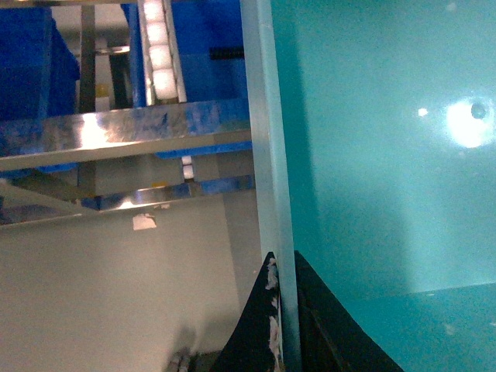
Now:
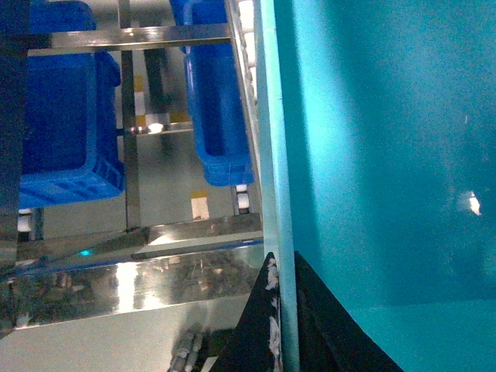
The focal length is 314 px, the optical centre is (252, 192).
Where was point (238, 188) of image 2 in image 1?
[184, 162]
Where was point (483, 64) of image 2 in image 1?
out of view
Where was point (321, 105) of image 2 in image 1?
out of view
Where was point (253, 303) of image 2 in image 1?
on the gripper
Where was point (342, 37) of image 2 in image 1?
out of view
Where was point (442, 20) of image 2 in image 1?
out of view
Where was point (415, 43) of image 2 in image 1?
out of view
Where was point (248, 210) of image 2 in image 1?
[194, 181]
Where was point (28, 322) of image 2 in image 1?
out of view
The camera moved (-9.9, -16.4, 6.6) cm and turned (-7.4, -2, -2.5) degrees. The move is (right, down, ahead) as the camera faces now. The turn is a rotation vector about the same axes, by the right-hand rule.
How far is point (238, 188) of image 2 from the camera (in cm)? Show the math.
Same point in image 1: (184, 162)
Lens distortion: small
With the camera's turn undone = (184, 162) rotated by (7.4, 2, 2.5) degrees = (196, 118)
Shift in y = 118 − 188 = -70 px
Pixels from centre = 118 − 192 = -74 px
Depth = (focal length × move down − pixels from centre × move ahead) / shift = (314 × (-16.4) − (-74) × 6.6) / (-70) = (-5149.6 − (-488.4)) / (-70) = -4661.2 / (-70) = 66.6 cm
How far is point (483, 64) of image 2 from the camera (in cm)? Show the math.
Same point in image 1: out of view, so can't triangulate
Estimated depth ≈ 20.1 cm
